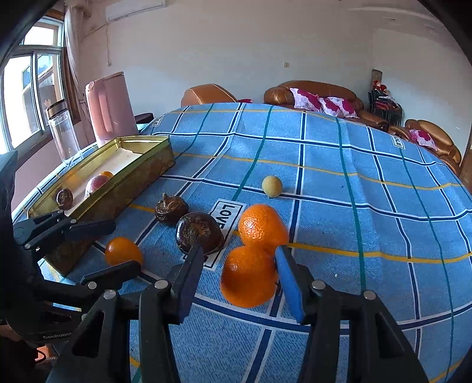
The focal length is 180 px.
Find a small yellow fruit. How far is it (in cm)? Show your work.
Pixel: (271, 184)
Opposite edges: (272, 175), (272, 197)
Size in the image = 197 - 175 = 22 px
Physical size ≈ 2.7 cm
Distance from the camera = focal length · physical size / size in the image = 180 · 2.7 / 22 = 22.1 cm
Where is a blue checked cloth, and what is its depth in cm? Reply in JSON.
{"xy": [377, 216], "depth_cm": 18.4}
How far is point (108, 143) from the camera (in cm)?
32.8
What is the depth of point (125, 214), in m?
0.217
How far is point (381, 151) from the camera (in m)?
0.272
